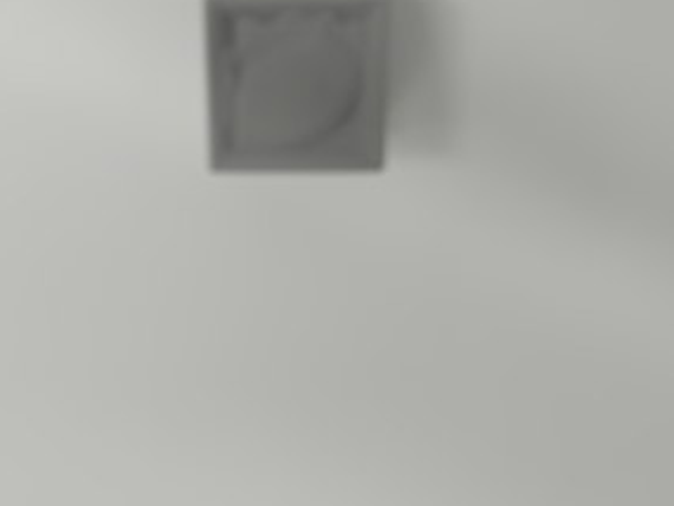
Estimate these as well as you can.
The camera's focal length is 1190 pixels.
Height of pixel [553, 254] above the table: 0.0 cm
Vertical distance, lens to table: 40.7 cm
